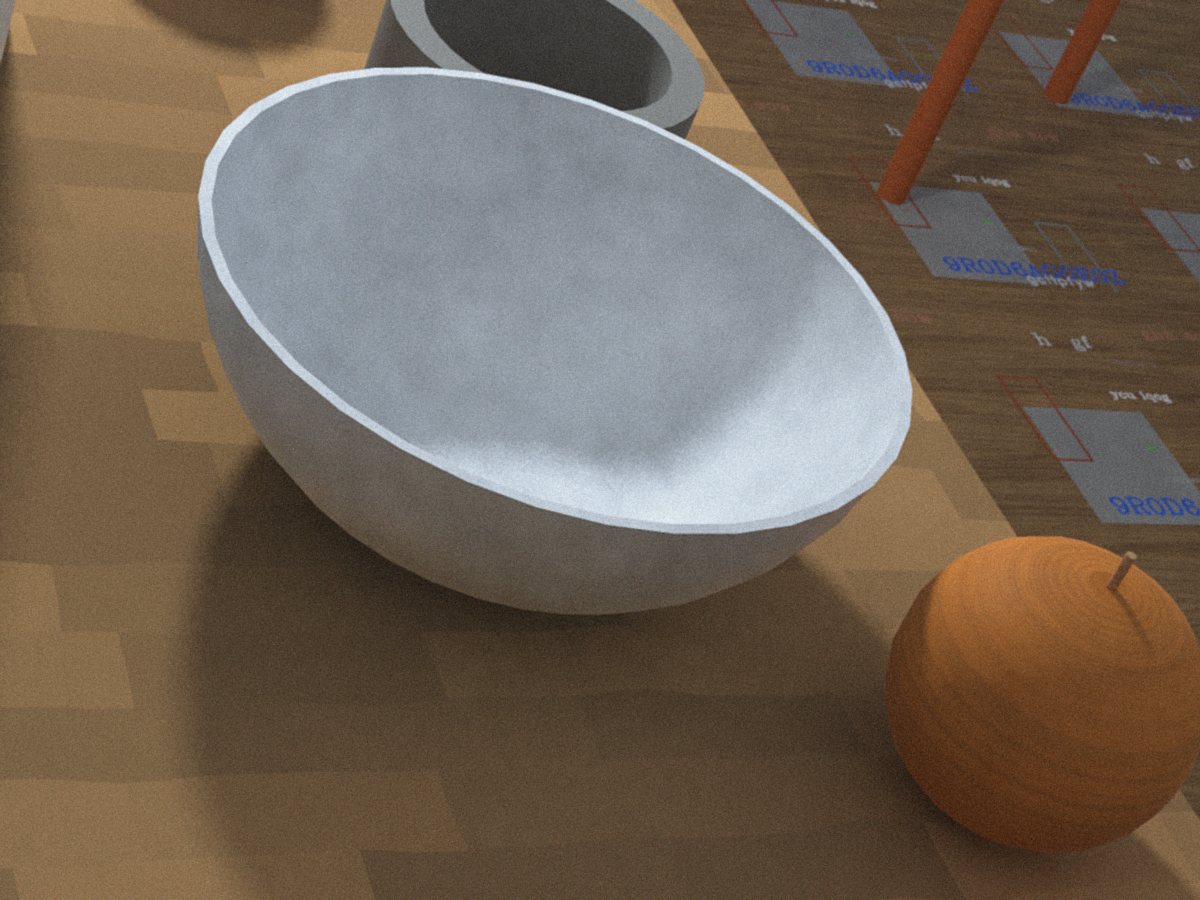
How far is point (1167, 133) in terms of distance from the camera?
8.292 ft

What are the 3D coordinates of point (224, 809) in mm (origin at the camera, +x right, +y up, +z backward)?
(-77, -74, -497)

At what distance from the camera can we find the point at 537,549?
51.1 cm

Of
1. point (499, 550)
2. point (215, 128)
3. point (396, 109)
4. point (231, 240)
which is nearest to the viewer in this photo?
point (499, 550)

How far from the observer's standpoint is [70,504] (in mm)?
552

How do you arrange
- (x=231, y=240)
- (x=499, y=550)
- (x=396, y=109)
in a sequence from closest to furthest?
(x=499, y=550)
(x=231, y=240)
(x=396, y=109)

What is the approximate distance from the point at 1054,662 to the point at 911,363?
148.8cm

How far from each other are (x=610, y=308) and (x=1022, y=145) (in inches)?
71.23

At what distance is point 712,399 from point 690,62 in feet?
0.434

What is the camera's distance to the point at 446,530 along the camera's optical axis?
20.18 inches

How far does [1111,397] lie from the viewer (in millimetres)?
2069

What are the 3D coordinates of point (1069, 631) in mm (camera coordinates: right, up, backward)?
(103, -40, -531)

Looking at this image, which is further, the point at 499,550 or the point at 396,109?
the point at 396,109

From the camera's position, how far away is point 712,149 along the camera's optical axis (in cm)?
78.3

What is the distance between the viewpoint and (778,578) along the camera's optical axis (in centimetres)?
61.9

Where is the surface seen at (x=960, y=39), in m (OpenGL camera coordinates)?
(0.315, 0.359, -2.106)

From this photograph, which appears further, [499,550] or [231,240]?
[231,240]

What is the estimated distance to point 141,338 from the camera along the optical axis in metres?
0.608

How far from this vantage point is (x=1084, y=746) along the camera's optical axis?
52.6 centimetres

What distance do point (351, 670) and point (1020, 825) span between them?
0.154 meters

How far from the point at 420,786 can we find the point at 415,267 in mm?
168

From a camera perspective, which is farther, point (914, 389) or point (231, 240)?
point (914, 389)

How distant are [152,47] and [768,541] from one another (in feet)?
0.952
